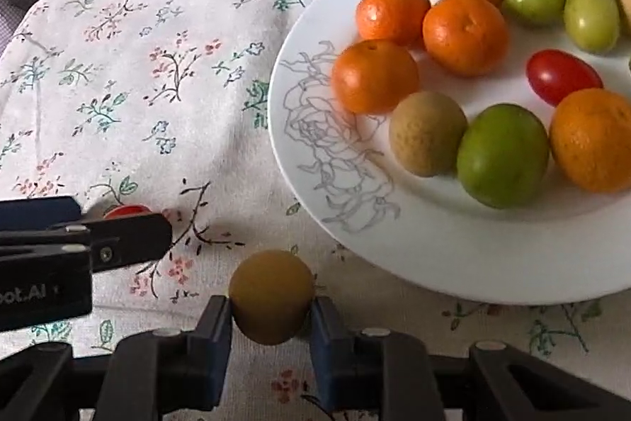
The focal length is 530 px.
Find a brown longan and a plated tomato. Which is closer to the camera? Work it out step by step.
Brown longan: at (273, 295), depth ≈ 13.9 cm
Plated tomato: at (563, 76), depth ≈ 16.4 cm
Comparison: 13.9 < 16.4
Closer to the camera: brown longan
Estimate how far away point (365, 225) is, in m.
0.172
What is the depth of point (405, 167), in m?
0.177
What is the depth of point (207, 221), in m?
0.219
